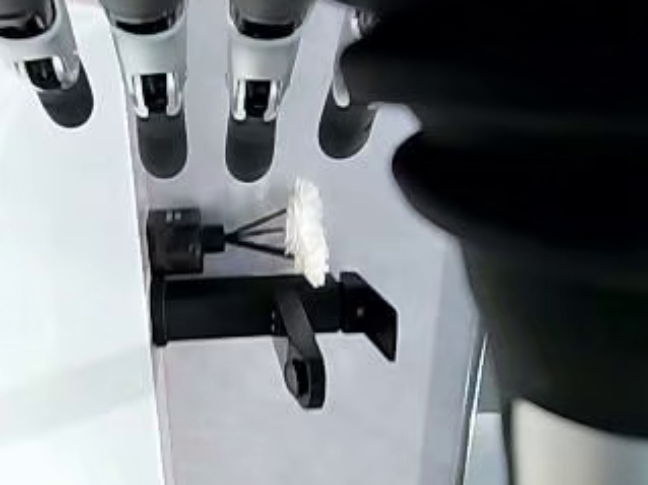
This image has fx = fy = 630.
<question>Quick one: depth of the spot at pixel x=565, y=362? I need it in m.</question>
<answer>0.07 m</answer>
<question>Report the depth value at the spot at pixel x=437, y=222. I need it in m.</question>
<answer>0.07 m</answer>
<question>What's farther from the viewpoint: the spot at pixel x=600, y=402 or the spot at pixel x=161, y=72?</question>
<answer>the spot at pixel x=161, y=72</answer>
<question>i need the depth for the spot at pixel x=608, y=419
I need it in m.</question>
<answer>0.07 m</answer>
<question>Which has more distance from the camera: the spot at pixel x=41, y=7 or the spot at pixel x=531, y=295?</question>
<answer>the spot at pixel x=41, y=7</answer>
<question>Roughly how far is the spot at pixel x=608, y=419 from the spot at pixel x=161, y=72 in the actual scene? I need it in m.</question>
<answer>0.11 m</answer>
